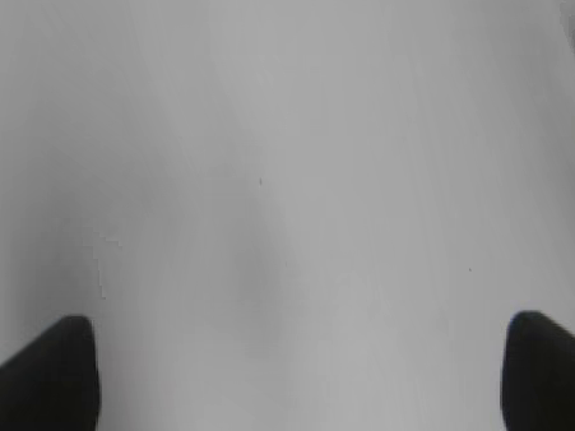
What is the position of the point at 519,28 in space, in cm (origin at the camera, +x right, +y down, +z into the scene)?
(14.4, -11.6, 38.5)

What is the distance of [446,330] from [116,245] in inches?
7.70

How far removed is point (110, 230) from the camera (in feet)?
1.209

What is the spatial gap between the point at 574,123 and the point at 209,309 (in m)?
0.243

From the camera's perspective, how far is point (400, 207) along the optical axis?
37.0 centimetres

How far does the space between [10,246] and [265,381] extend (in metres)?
0.166

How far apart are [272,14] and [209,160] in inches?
3.96

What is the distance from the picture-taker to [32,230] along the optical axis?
368 millimetres

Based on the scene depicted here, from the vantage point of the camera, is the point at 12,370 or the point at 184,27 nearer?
the point at 12,370

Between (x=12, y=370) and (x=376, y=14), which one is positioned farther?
(x=376, y=14)

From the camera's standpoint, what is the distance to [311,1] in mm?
388

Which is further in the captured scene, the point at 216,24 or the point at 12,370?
the point at 216,24

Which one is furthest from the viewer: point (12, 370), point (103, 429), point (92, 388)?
point (103, 429)

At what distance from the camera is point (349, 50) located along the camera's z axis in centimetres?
38.3

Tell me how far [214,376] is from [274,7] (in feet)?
0.738

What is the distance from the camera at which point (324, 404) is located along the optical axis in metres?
0.356

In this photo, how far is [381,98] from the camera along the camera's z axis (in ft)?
1.244

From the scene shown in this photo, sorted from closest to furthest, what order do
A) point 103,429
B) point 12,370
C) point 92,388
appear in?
point 12,370 → point 92,388 → point 103,429

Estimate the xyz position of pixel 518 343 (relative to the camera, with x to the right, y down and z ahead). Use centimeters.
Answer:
(4.1, 2.2, 11.3)

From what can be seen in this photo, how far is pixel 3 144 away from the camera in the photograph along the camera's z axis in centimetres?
37.5

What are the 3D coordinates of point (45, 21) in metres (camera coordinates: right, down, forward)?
(-0.151, -0.121, 0.386)

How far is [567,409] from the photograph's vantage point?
0.318 feet

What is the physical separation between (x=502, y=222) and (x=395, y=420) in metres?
0.128
